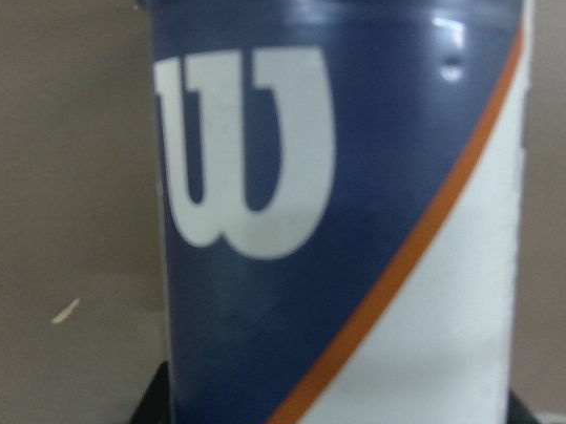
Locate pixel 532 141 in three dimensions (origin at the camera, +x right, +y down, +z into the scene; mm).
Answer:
(83, -24, 162)

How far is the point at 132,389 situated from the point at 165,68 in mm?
101

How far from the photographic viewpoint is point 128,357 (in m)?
0.148

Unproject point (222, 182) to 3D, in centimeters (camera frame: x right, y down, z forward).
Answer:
(-1.1, -0.6, 9.2)

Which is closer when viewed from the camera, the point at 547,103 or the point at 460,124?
the point at 460,124

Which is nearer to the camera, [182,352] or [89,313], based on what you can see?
[182,352]

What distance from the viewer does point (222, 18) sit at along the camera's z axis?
3.40 inches

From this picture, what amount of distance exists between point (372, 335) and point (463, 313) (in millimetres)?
21

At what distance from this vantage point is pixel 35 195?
133mm

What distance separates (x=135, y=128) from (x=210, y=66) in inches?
2.14

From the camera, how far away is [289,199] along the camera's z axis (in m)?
0.088

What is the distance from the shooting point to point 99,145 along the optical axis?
134mm

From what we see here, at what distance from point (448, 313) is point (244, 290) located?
40mm

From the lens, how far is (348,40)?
8.2 cm

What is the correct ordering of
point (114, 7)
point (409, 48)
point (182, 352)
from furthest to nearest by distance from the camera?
point (114, 7)
point (182, 352)
point (409, 48)

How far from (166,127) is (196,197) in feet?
0.056

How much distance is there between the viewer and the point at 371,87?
84 millimetres

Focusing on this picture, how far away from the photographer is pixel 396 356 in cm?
9.3

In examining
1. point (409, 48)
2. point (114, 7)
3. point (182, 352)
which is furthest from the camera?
point (114, 7)

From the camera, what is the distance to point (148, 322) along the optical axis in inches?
5.78

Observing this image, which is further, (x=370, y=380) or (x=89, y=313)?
(x=89, y=313)

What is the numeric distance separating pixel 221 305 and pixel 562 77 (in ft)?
0.452

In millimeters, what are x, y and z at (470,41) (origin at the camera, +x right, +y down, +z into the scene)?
(37, -33, 94)
